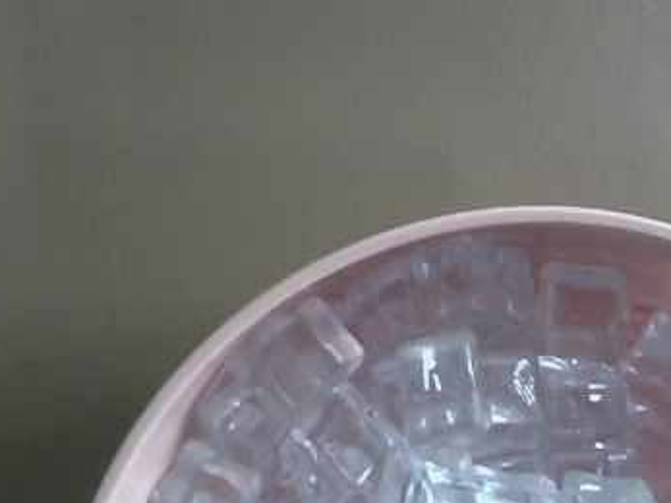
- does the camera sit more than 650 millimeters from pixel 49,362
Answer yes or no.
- No.
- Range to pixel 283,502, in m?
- About 0.241 meters.
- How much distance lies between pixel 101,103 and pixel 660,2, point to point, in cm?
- About 18.2 centimeters.
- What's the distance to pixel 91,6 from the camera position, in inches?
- About 11.0 inches.
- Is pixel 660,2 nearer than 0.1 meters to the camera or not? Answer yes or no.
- No.
